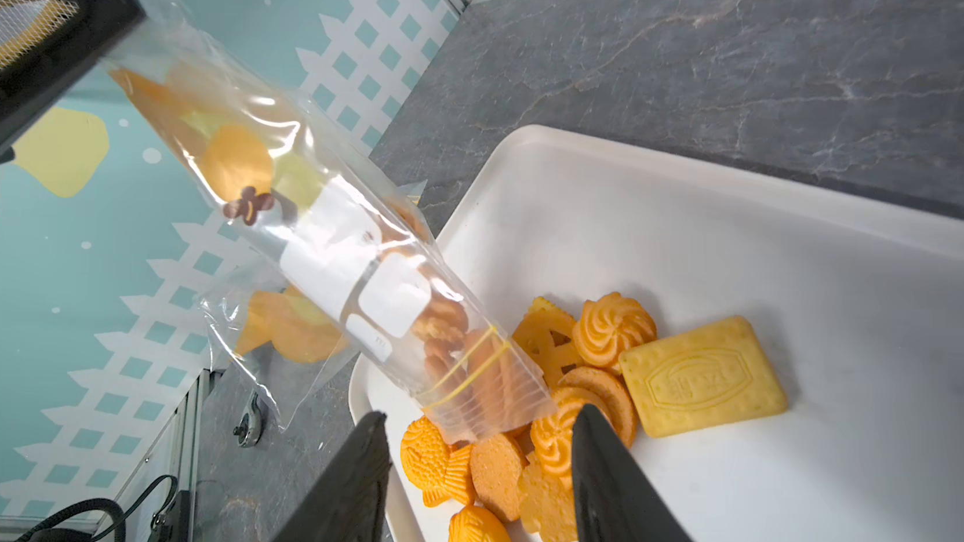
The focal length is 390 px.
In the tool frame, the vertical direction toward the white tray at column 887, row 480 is down.
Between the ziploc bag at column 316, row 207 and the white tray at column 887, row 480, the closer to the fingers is the ziploc bag.
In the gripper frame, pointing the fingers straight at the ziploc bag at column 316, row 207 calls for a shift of 5.9 cm to the left and 2.8 cm up.
